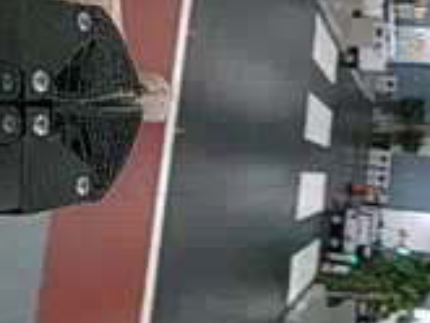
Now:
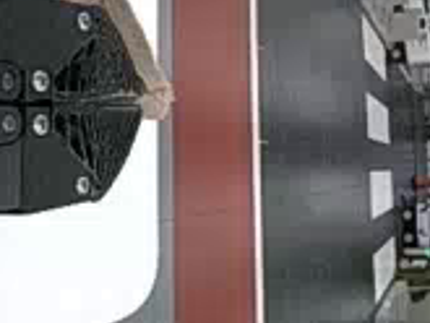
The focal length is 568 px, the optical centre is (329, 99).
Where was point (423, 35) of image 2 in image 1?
[378, 44]
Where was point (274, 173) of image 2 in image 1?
[189, 163]
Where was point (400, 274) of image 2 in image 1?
[319, 278]
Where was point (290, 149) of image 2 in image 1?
[212, 141]
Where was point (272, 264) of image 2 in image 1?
[171, 256]
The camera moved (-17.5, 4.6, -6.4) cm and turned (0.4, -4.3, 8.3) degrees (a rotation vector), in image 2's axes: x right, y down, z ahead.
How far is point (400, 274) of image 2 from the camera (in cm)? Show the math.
In image 1: (319, 278)
Lens distortion: small
Corrected for the turn = (319, 278) rotated by (-0.4, 4.3, -8.3) degrees = (388, 279)
Shift in x = 388 − 400 = -12 px
Pixels from centre = 388 − 329 = 59 px
Depth = (focal length × move right − pixels from centre × move ahead) / shift = (568 × (-17.5) − 59 × (-6.4)) / (-12) = (-9940 − (-377.6)) / (-12) = -9562.4 / (-12) = 796.9 cm
